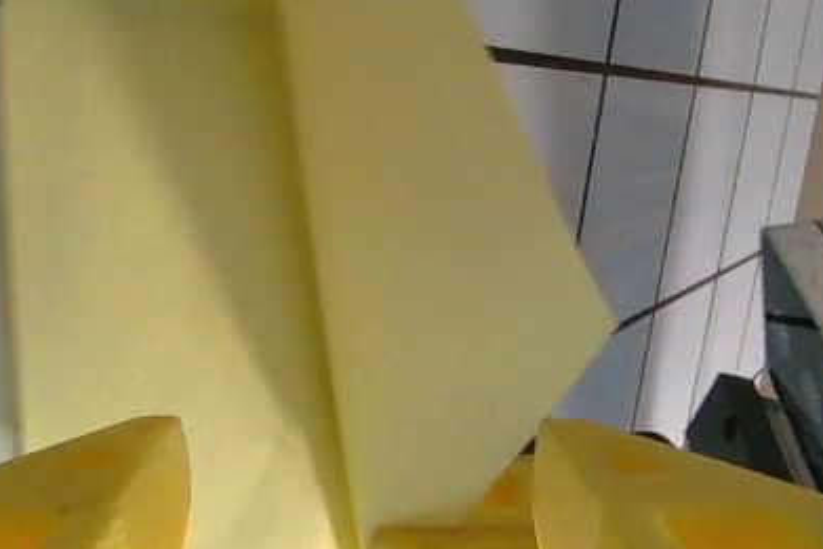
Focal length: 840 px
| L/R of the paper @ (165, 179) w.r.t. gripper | Left |
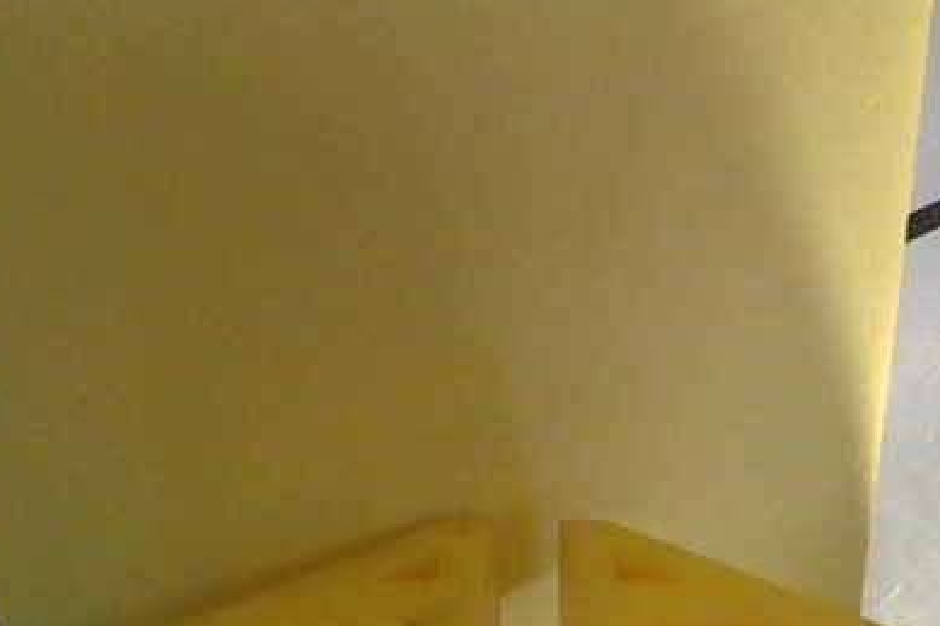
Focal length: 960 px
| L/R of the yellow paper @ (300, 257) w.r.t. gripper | Left |
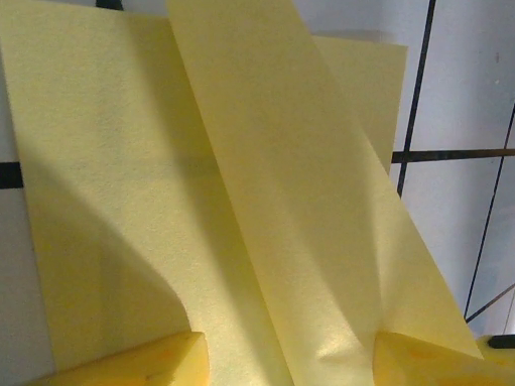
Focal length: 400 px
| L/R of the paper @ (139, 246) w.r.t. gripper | Left |
